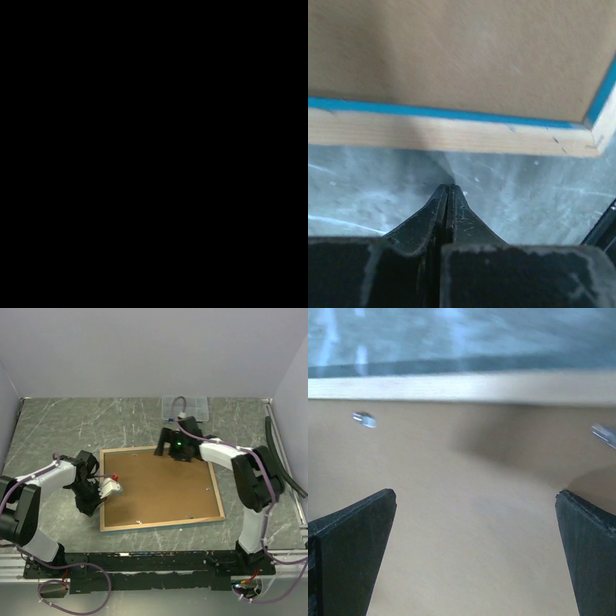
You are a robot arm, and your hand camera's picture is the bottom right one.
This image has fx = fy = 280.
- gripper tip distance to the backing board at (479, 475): 31 millimetres
